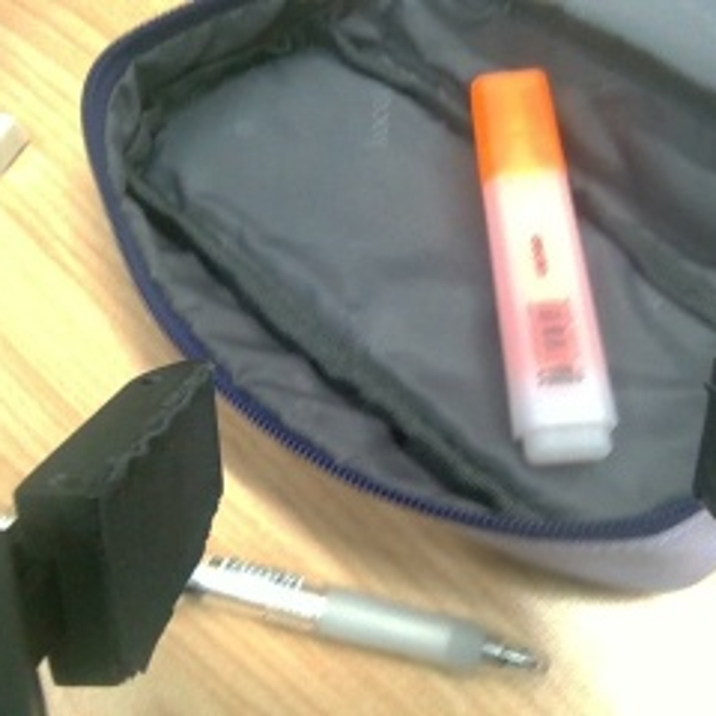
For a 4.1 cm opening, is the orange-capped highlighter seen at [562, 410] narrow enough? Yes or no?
Yes.
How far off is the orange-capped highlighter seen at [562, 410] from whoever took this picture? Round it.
About 16 cm.
